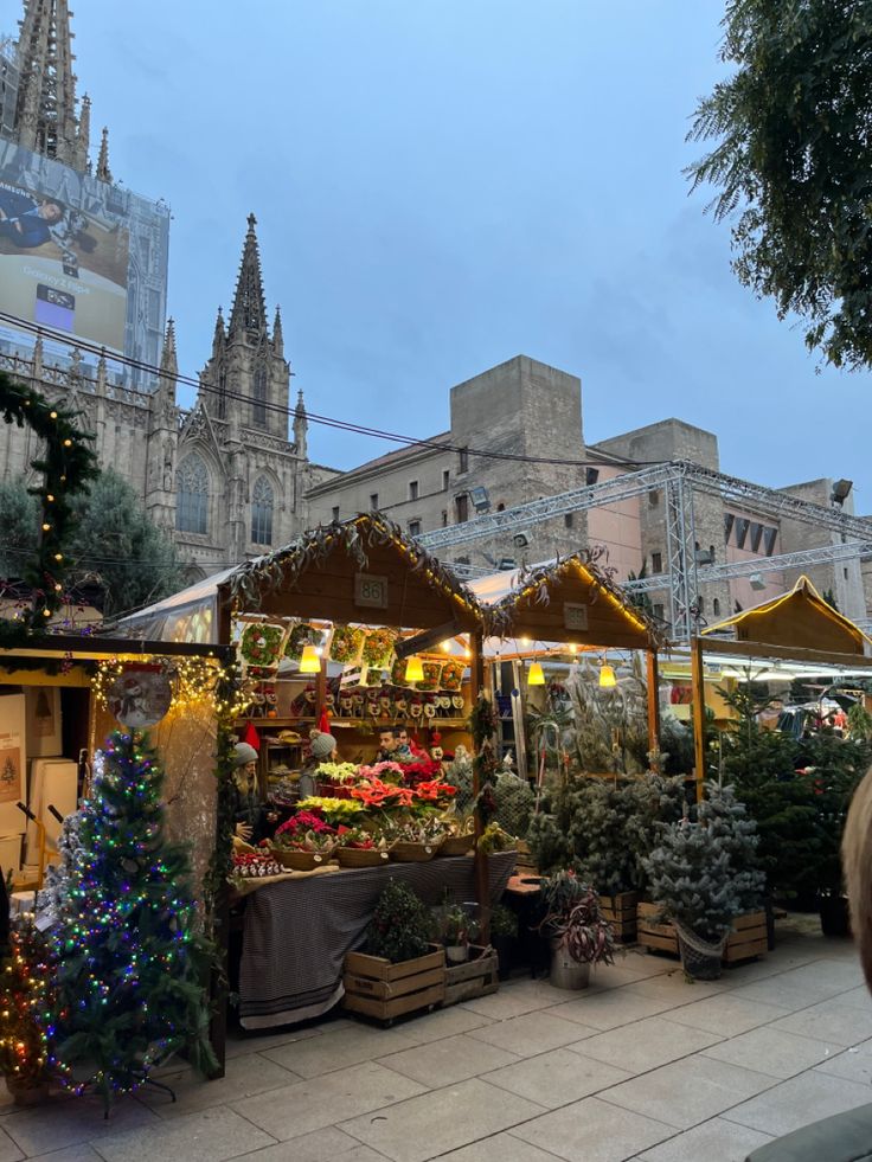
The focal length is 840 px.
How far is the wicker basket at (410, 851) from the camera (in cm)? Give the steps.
Edge pixels: (388, 850), (435, 854)
True size ~ 34.3 cm
Size in the image = sqrt((435 - 388)**2 + (854 - 850)**2) = 47 px
Distance = focal length * true size / size in the image = 840 * 34.3 / 47 = 613.0 cm
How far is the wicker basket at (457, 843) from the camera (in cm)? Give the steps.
Edge pixels: (437, 850), (474, 846)
True size ~ 28.5 cm
Size in the image = sqrt((474 - 437)**2 + (850 - 846)**2) = 37 px
Distance = focal length * true size / size in the image = 840 * 28.5 / 37 = 647.0 cm
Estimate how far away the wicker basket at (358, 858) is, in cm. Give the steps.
Edge pixels: (336, 856), (387, 859)
True size ~ 35.6 cm
Size in the image = sqrt((387 - 336)**2 + (859 - 856)**2) = 51 px
Distance = focal length * true size / size in the image = 840 * 35.6 / 51 = 586.4 cm
